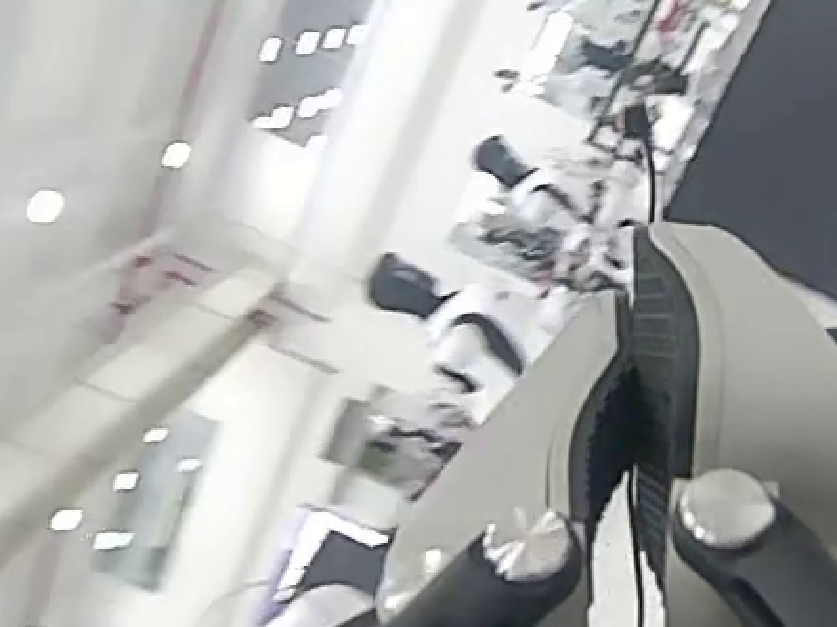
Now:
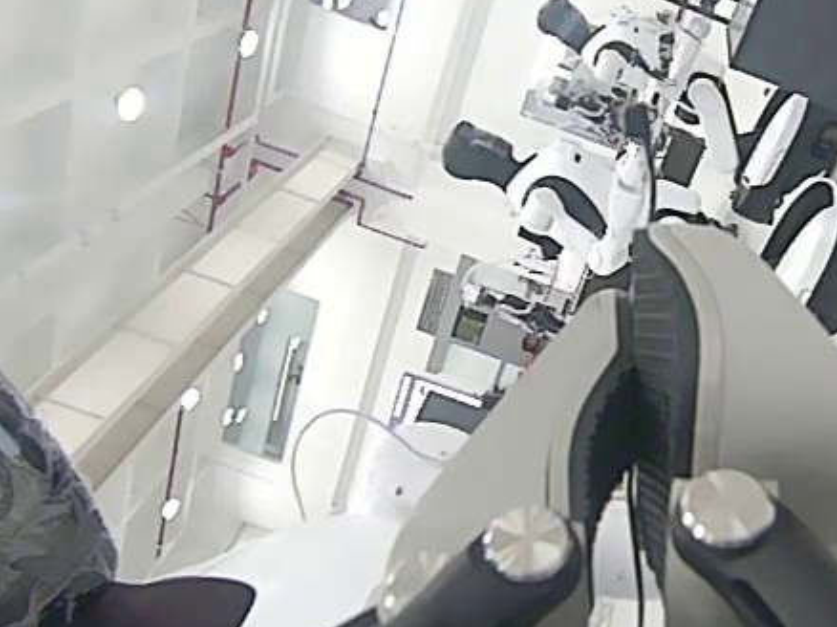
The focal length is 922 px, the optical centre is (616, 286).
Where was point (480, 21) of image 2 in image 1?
[414, 154]
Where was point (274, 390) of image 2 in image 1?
[160, 515]
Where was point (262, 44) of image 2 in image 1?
[191, 157]
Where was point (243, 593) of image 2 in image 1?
out of view
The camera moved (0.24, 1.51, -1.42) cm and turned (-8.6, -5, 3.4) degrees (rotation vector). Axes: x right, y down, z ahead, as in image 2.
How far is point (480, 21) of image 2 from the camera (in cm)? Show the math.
In image 1: (414, 154)
Lens distortion: small
With the camera's turn undone = (414, 154) rotated by (8.6, 5, -3.4) degrees = (480, 22)
Disparity in y = 22 - 21 = 1 px, too small to triangulate
Depth by eye ≈ 711.0 cm
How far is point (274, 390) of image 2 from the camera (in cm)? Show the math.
In image 1: (160, 515)
Lens distortion: too large to triangulate
Depth by eye ≈ 688.8 cm
